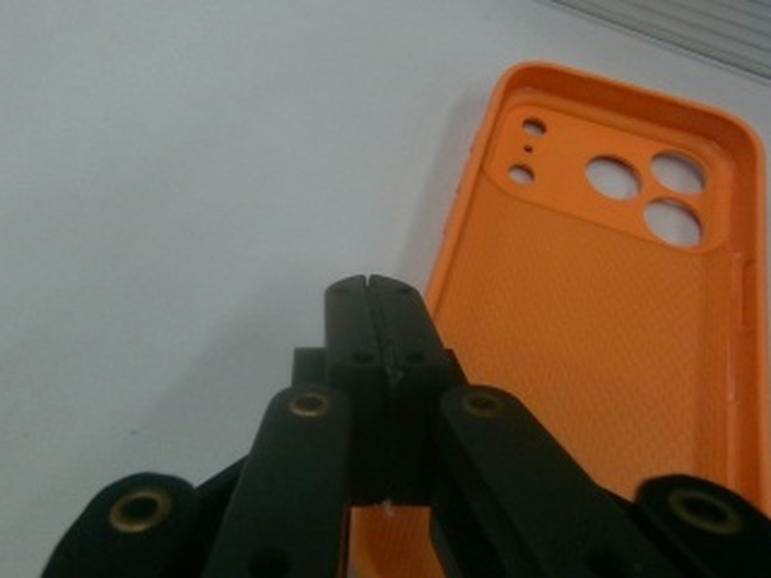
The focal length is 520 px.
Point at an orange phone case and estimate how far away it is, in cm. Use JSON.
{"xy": [603, 319], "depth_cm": 13.0}
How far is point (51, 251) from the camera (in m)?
0.131
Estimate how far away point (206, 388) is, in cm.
11.5
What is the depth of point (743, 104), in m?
0.175
